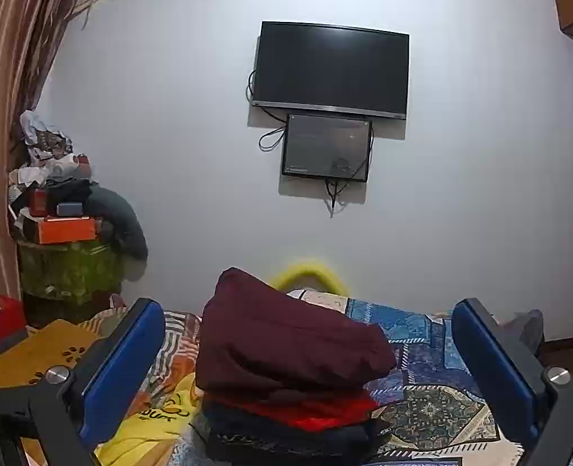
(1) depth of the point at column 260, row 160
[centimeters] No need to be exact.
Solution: approximately 158 centimeters
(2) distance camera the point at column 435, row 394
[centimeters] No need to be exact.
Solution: approximately 56 centimeters
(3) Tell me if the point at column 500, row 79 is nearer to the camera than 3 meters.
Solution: yes
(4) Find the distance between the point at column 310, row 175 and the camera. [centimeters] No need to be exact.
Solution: approximately 151 centimeters
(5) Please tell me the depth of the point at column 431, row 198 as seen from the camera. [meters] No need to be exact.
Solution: approximately 1.55 meters
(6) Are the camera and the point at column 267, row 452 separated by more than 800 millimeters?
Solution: no
